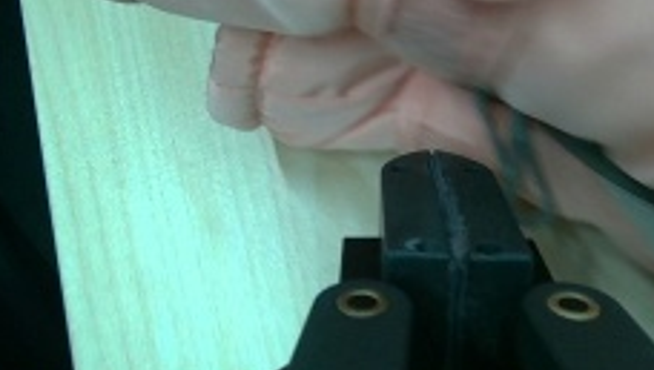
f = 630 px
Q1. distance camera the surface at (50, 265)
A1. That's 24.1 cm.

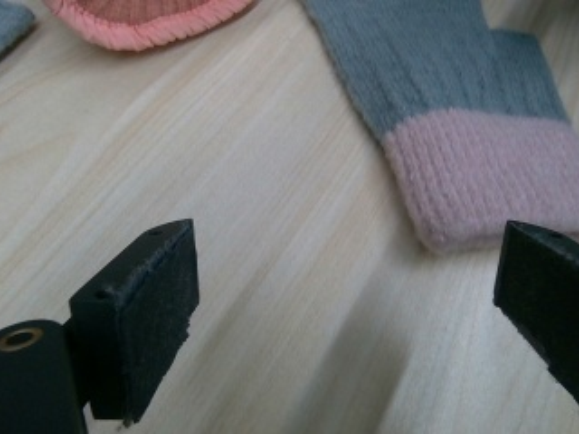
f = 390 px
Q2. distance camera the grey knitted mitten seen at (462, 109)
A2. That's 15.4 cm.

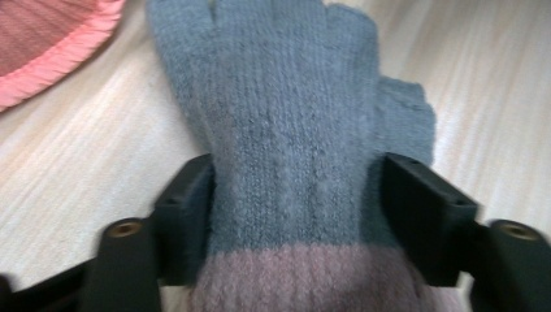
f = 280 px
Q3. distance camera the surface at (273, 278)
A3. That's 7.1 cm.

